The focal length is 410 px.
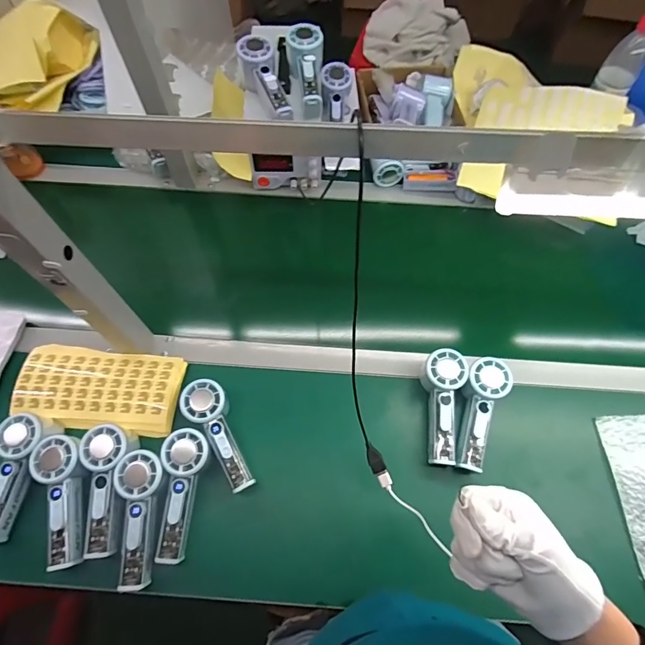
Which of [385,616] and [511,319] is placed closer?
[385,616]

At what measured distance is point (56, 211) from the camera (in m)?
0.89

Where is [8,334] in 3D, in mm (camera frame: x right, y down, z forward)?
(-484, 19, 634)

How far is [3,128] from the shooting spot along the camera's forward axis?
31.1 cm

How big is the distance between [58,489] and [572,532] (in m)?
0.66

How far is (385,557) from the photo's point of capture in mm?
538

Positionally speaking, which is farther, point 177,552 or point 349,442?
point 349,442

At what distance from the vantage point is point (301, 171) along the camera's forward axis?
753 mm

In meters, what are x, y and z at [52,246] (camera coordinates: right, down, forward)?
(-0.263, -0.074, 0.400)

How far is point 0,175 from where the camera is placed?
1.106 ft

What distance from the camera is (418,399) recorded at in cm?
62.4

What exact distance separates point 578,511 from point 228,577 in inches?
18.52

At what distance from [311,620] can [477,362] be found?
0.41 metres

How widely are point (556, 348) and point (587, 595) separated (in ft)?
3.36

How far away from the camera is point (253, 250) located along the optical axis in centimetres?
87.0

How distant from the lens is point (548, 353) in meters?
1.19

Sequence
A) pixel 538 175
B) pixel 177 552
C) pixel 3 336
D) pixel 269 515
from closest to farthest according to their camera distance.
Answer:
pixel 538 175 < pixel 177 552 < pixel 269 515 < pixel 3 336

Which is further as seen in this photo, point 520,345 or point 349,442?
point 520,345

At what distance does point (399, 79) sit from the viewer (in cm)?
85.8

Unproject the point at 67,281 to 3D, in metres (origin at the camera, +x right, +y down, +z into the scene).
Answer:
(-0.271, -0.043, 0.437)

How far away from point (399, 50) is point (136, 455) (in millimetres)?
1348

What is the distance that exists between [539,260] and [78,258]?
93.2cm

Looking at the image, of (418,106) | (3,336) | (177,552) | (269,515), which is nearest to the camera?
(177,552)
